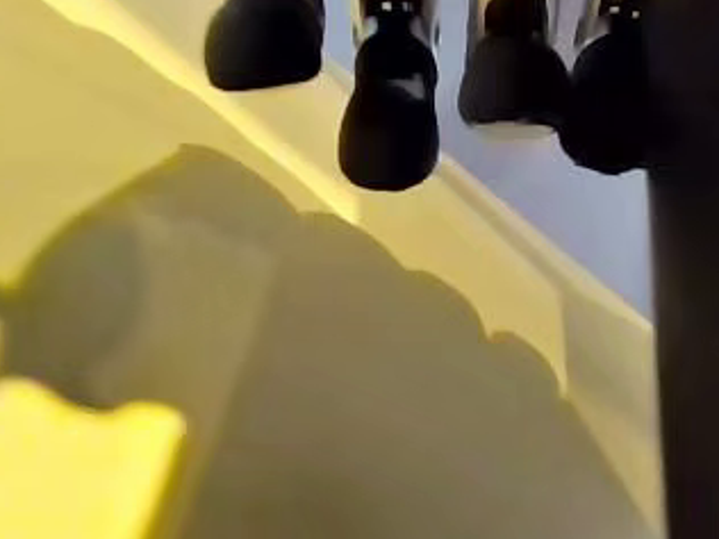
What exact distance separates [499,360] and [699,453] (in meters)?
0.103

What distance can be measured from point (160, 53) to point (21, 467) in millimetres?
113

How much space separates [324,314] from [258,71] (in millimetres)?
69

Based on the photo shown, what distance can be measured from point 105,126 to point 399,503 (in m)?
0.145

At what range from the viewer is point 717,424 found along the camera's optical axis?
0.087 m

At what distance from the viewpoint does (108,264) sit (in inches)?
3.81

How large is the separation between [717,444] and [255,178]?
11.2 centimetres

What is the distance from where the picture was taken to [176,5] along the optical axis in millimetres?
194

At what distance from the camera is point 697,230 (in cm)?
5.9

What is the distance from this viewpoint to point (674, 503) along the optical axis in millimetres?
94

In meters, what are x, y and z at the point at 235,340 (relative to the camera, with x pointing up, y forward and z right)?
(-0.013, 0.135, -0.022)

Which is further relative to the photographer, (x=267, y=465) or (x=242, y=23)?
(x=267, y=465)

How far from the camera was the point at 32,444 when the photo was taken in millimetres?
80

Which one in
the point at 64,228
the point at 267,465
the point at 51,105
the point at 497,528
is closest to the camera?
the point at 64,228

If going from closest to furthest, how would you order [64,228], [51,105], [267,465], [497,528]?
[64,228], [51,105], [497,528], [267,465]

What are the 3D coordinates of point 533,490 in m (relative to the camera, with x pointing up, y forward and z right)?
(-0.054, 0.176, 0.043)

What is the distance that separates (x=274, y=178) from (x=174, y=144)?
2.9 centimetres

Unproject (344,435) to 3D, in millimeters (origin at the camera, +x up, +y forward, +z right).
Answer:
(-33, 147, -2)

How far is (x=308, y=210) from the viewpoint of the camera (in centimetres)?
17.9

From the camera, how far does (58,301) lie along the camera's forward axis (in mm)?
179

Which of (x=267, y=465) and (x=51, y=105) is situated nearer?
(x=51, y=105)

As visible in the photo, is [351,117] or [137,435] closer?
[351,117]

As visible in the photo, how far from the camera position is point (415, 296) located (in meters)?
0.187
